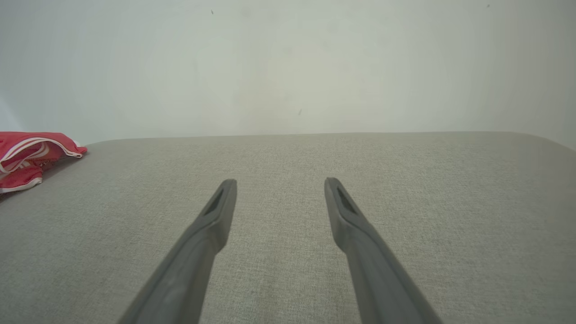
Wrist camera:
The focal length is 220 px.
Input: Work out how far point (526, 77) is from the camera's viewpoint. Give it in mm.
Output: 446 millimeters.
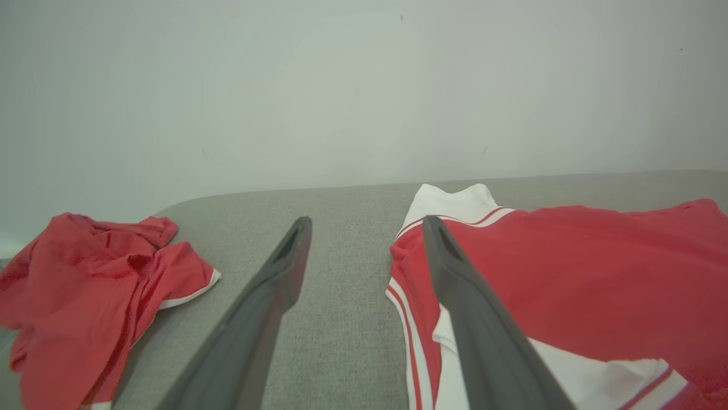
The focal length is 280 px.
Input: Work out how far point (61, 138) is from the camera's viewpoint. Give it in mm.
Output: 564 millimeters.
